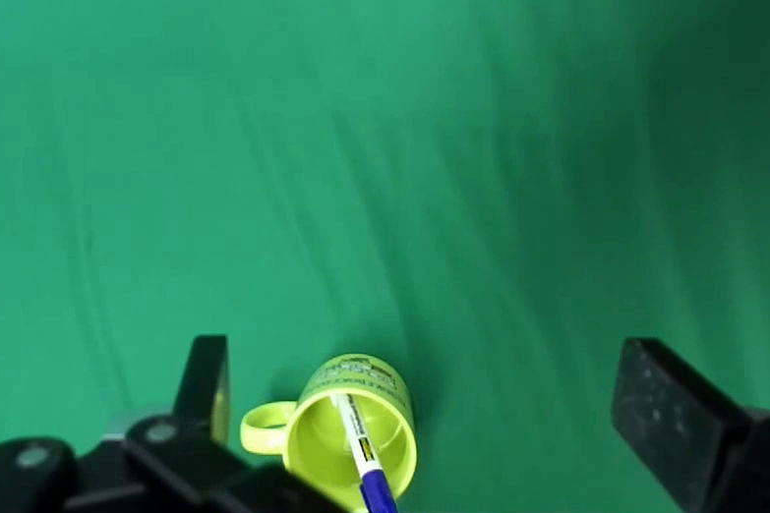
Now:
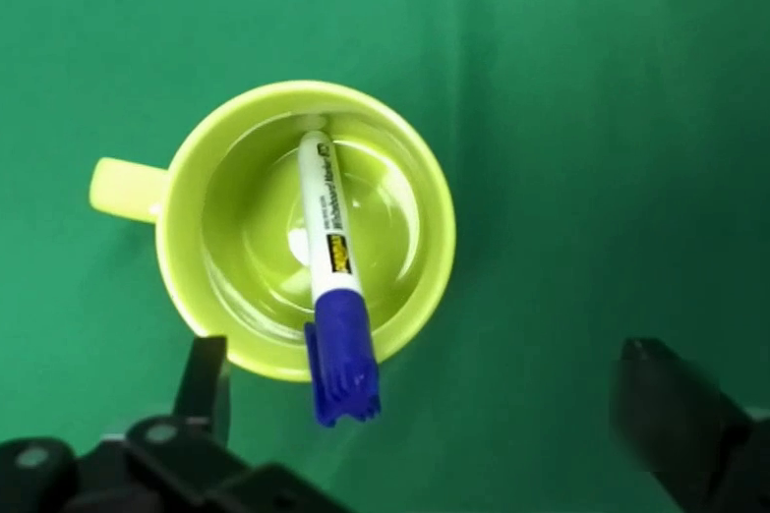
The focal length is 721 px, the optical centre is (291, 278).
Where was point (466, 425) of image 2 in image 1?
[453, 489]
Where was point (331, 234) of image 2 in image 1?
[360, 438]
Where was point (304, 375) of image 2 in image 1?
[365, 510]
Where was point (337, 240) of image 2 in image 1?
[364, 441]
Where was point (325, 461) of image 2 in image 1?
out of view
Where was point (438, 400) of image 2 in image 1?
[435, 480]
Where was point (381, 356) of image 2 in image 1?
[396, 494]
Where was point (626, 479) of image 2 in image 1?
[542, 498]
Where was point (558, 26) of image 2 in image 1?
[444, 282]
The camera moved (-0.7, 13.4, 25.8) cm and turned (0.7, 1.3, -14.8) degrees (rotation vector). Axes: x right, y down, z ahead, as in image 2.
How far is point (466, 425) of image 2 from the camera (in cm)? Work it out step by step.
Match in image 1: (453, 489)
Lens distortion: small
Without the rotation = (453, 489) rotated by (-0.7, -1.3, 14.8) degrees = (376, 530)
Parallax in y = 530 - 425 = 105 px
Pixels from centre = 530 - 278 = 252 px
Depth = (focal length × move down - pixels from centre × move ahead) / parallax = (721 × 13.4 - 252 × 25.8) / 105 = (9661.4 - 6501.6) / 105 = 3159.8 / 105 = 30.1 cm
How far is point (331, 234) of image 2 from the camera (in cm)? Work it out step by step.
Match in image 1: (360, 438)
Lens distortion: small
Without the rotation = (360, 438) rotated by (-0.7, -1.3, 14.8) degrees = (300, 457)
Parallax in y = 457 - 234 = 223 px
Pixels from centre = 457 - 278 = 179 px
Depth = (focal length × move down - pixels from centre × move ahead) / parallax = (721 × 13.4 - 179 × 25.8) / 223 = (9661.4 - 4618.2) / 223 = 5043.2 / 223 = 22.6 cm
